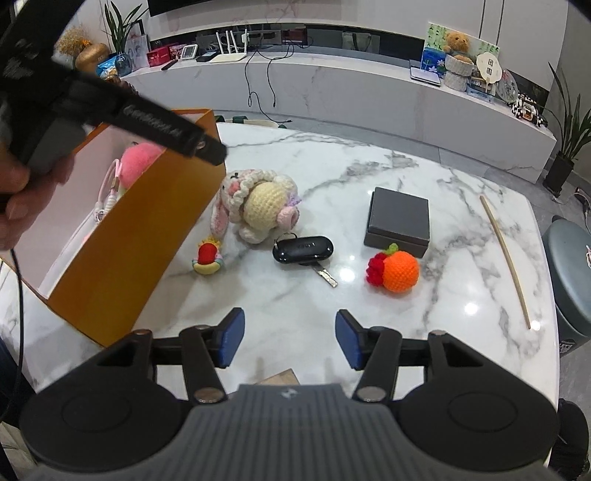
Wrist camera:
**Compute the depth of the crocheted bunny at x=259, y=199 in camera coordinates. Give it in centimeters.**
It's roughly 27.5cm from the lens.

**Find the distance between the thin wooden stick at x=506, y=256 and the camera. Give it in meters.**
0.298m, roughly.

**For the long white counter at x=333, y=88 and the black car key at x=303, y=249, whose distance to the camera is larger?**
The farther one is the long white counter.

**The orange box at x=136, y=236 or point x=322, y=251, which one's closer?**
The orange box at x=136, y=236 is nearer.

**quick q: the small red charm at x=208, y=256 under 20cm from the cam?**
nope

